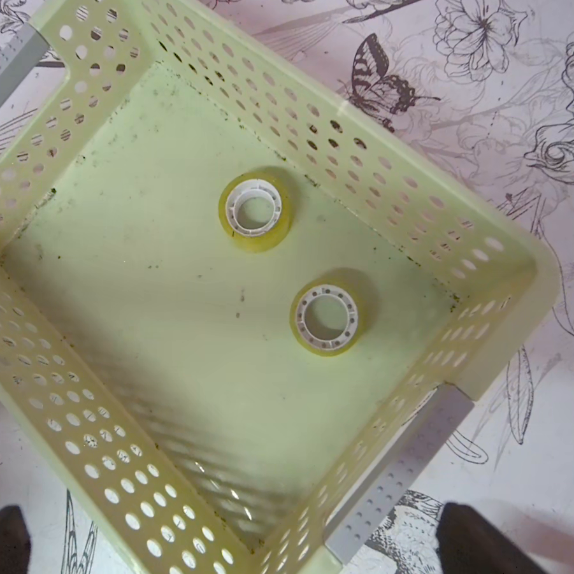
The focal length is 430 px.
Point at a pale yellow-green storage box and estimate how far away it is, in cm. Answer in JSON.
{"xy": [235, 450], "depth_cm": 26.4}
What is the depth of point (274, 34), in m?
0.312
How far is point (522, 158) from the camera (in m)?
0.261
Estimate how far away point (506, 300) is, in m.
0.185
